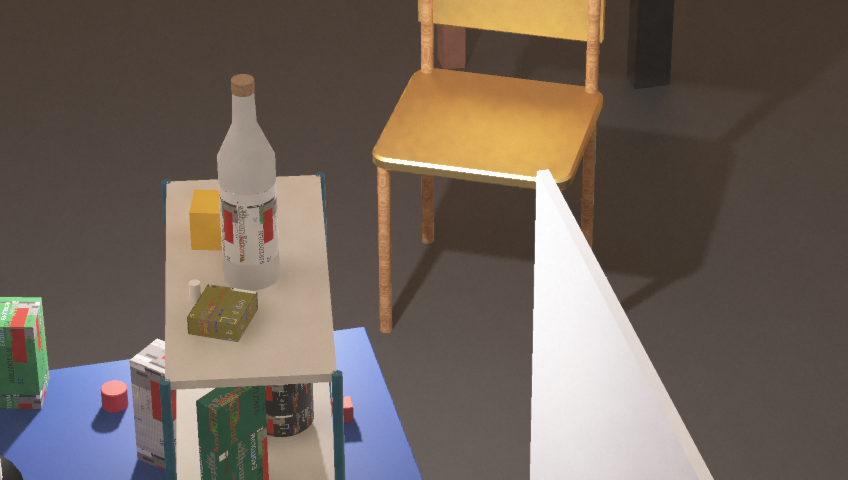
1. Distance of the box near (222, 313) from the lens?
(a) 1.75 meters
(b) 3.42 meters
b
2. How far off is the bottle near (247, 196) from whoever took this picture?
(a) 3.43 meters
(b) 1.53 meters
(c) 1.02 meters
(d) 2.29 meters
a
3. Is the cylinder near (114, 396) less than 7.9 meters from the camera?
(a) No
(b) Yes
b
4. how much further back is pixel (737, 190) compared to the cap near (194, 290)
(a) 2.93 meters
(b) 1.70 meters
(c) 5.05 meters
a
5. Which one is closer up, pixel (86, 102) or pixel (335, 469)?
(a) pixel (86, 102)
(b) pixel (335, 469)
b
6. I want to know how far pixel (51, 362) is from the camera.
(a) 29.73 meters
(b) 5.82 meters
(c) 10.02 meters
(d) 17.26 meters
b
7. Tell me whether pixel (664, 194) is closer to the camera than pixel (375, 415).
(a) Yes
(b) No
b
